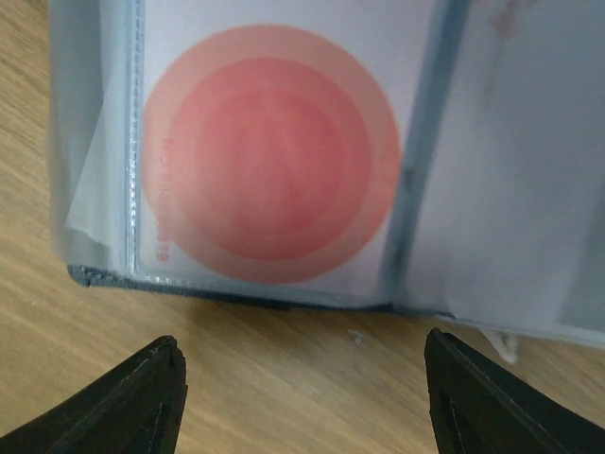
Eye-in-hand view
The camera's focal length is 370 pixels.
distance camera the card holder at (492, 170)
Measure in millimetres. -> 77
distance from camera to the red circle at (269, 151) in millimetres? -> 74
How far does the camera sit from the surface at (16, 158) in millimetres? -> 90
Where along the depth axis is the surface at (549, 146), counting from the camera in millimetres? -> 74
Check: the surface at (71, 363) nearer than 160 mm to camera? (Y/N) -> Y
